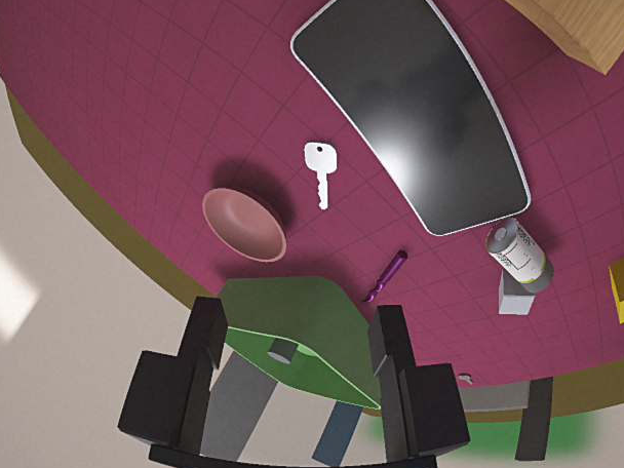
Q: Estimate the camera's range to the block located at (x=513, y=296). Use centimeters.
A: It's about 15.1 centimeters away.
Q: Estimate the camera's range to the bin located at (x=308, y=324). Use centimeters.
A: It's about 23.5 centimeters away.
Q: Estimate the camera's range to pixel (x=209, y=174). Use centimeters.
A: It's about 22.6 centimeters away.
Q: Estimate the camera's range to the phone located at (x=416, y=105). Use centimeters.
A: It's about 11.6 centimeters away.
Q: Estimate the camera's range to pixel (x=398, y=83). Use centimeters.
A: It's about 11.2 centimeters away.
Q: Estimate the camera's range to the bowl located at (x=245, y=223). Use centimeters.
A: It's about 24.7 centimeters away.
